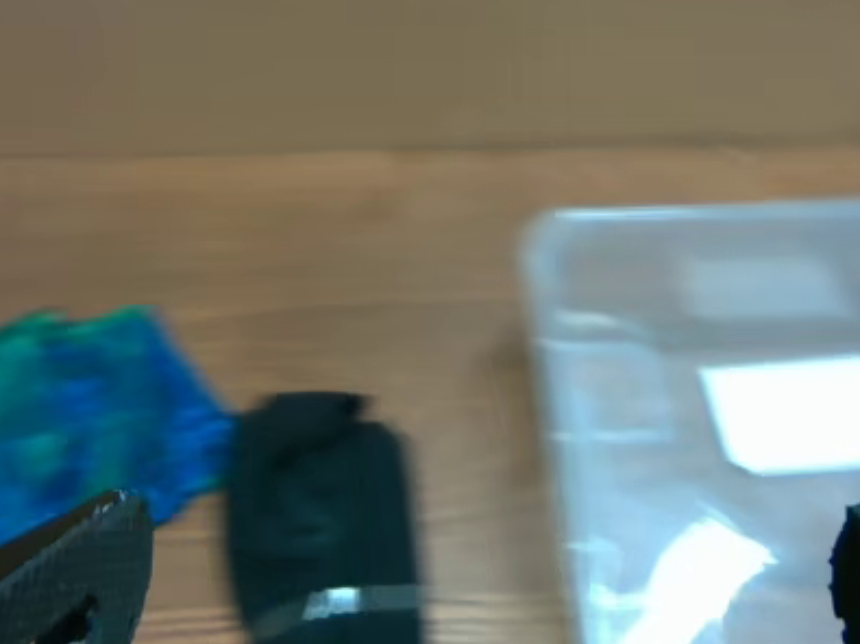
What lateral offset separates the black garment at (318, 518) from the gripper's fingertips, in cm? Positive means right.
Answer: -9.5
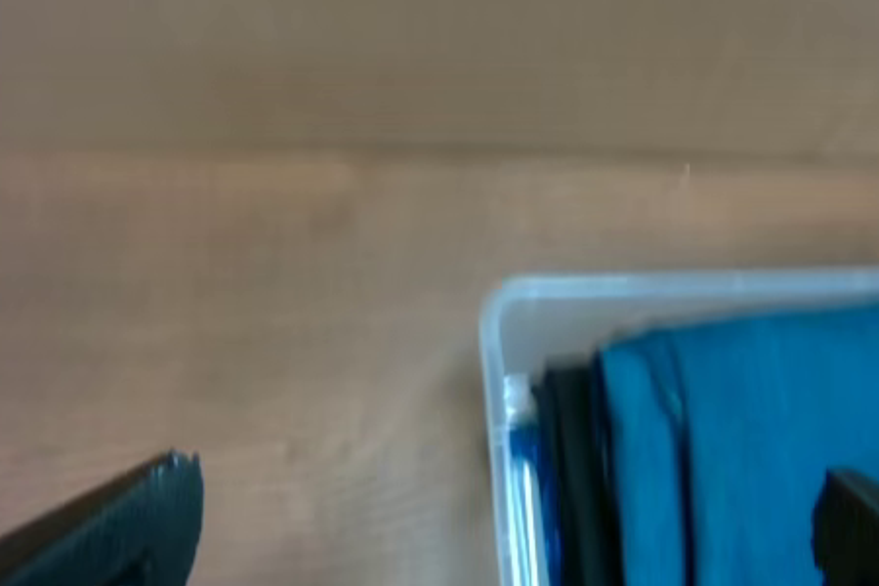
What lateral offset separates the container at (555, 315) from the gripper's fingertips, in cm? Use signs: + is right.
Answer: 3.0
